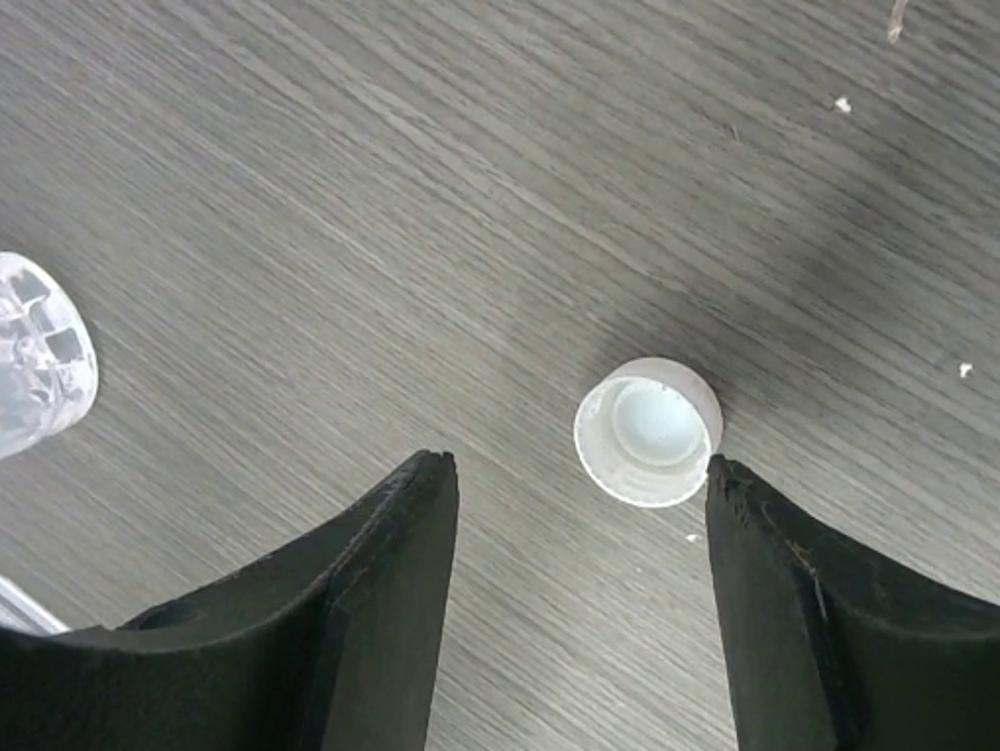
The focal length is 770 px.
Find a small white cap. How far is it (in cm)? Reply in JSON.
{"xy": [649, 421], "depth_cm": 17.0}
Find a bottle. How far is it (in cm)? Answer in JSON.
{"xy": [30, 348], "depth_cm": 22.5}
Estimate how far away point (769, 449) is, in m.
0.171
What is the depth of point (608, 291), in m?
0.171
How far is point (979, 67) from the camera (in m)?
0.131
